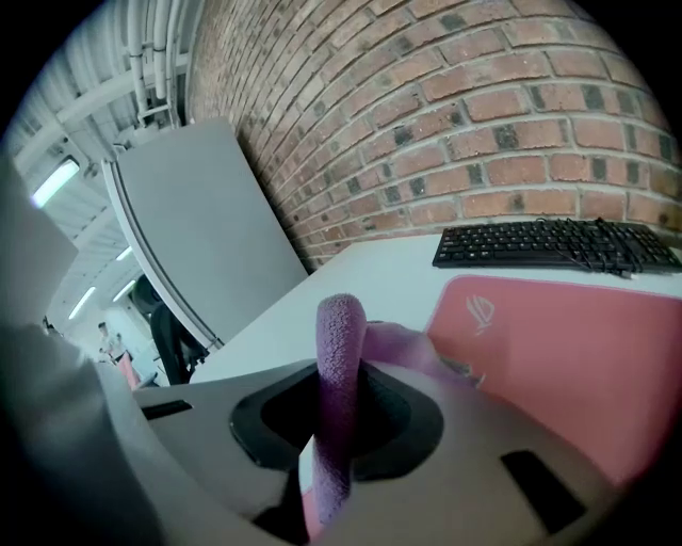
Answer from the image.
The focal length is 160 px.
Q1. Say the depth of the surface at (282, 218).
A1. 76.4 cm

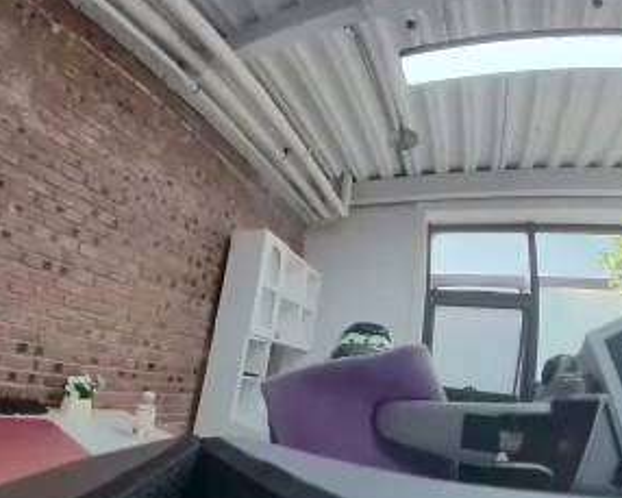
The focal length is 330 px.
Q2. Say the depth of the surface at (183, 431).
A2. 172.0 cm

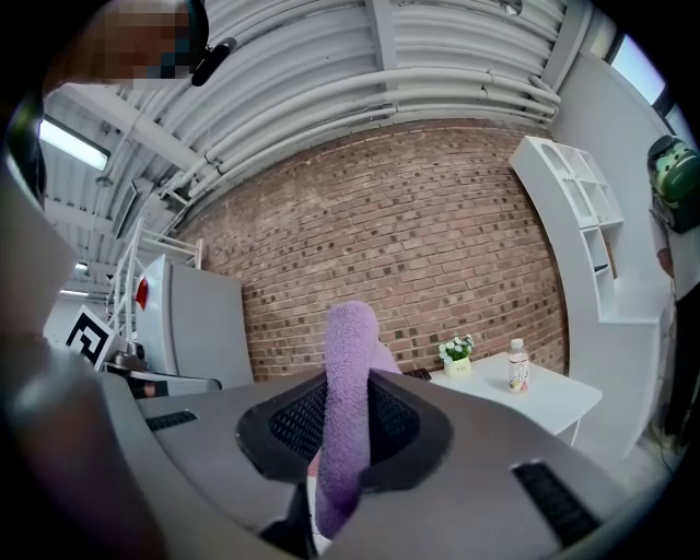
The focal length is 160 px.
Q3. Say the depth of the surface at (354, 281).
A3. 93.4 cm

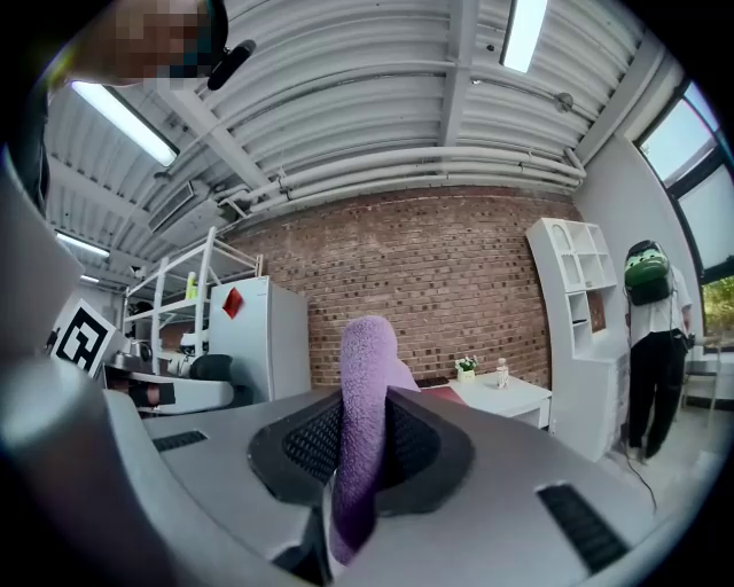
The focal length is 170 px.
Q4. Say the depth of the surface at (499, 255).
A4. 132.9 cm

